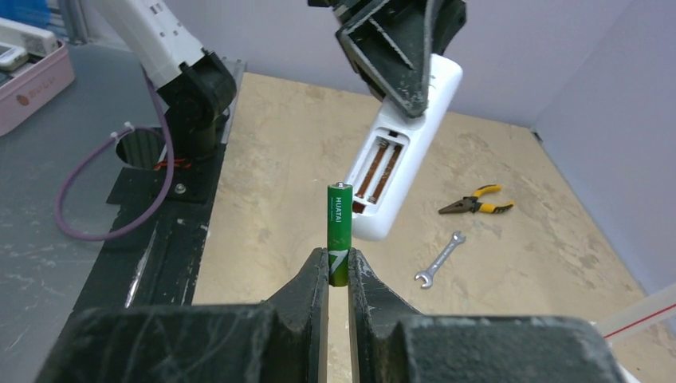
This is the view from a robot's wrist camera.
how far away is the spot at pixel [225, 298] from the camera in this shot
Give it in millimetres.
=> About 390 millimetres
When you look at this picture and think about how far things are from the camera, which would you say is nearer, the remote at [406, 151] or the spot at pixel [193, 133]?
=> The remote at [406, 151]
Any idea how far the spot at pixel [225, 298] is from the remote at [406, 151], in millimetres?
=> About 278 millimetres
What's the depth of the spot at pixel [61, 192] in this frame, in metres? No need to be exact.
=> About 0.42 metres
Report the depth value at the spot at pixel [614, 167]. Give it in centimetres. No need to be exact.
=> About 69 centimetres
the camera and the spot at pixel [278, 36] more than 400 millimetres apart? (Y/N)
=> Y
